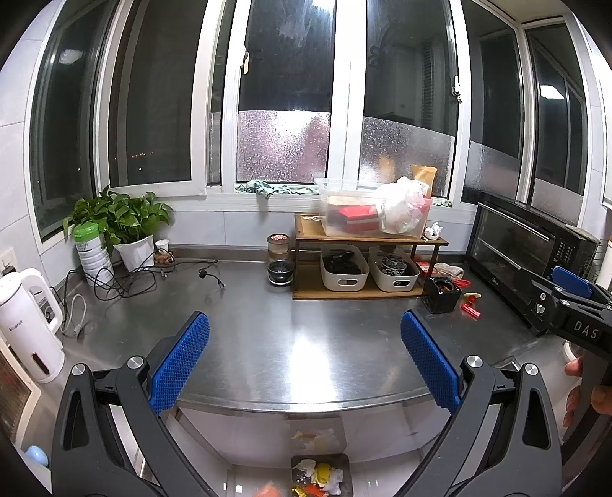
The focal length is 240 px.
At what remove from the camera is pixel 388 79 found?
2.200 ft

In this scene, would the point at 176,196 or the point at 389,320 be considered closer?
the point at 389,320

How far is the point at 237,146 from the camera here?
0.756 meters

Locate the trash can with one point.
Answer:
[320,475]

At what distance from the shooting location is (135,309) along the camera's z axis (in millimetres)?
543

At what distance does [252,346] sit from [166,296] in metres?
0.344

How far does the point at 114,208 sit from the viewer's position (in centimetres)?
59.5

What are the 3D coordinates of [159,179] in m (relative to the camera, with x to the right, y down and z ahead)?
(-0.554, -0.253, 0.739)

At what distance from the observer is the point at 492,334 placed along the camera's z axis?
20.07 inches

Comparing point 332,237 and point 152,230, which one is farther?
point 152,230

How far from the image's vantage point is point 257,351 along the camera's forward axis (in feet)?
1.606

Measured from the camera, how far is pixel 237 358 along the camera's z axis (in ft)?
1.522

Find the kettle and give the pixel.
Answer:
[27, 325]

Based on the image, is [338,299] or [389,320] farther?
[338,299]

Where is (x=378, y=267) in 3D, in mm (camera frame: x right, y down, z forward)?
(237, 67, 748)

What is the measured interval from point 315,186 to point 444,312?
615mm

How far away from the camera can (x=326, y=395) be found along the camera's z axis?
0.393 metres

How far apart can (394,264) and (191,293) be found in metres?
0.635

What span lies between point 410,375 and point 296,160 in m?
0.746
